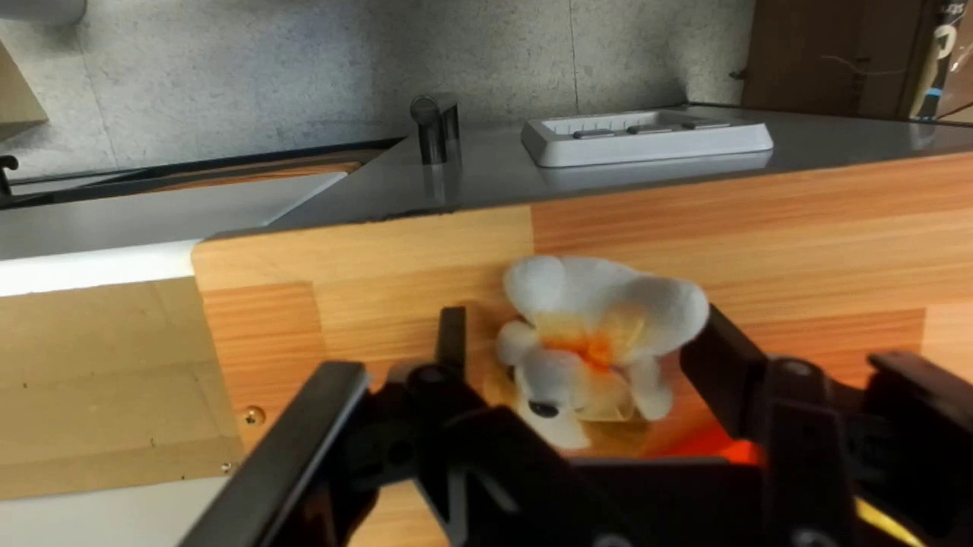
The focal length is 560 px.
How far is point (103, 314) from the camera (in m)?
0.274
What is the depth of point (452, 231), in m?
0.168
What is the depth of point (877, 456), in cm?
11.5
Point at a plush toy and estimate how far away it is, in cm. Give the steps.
Pixel: (600, 305)
Endpoints: (593, 421), (609, 261)
Size in pixels = √((609 − 593)² + (421 − 261)²) = 161 px
Actual size ≈ 4.3 cm
Distance from the camera = focal length × actual size ÷ size in pixels = 560 × 4.3 ÷ 161 = 15.0 cm
